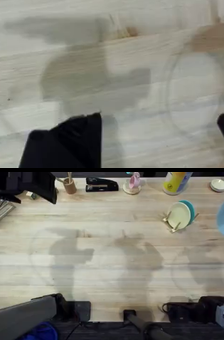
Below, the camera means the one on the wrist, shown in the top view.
distance camera the point at (11, 48)
Roughly is fine. Spell it out. Forty-five centimetres
How far apart, point to point, are the point at (212, 79) and the point at (11, 48)? Roughly is fine. Spell it out. Thirty-nine centimetres
Estimate the distance between the camera and the point at (153, 99). Roughly is fine. Spell it out. Fifty-one centimetres
How much distance lies between the point at (198, 112) and the point at (153, 99), point to point? Roughly is fine. Spell it out. Ten centimetres
Compute the norm of the vector from the point at (16, 47) to the point at (129, 59). Roughly is fine. Spell it out. Twenty centimetres
Out of the point at (16, 47) and the point at (198, 112), which is closer in? The point at (16, 47)
So how far away from us is the point at (163, 36) in this picture? Roughly is fine. Spell it out. Fifty centimetres
Checking: how far is the point at (212, 79) from my camera right now? Roughly is fine. Spell it out. Fifty-three centimetres
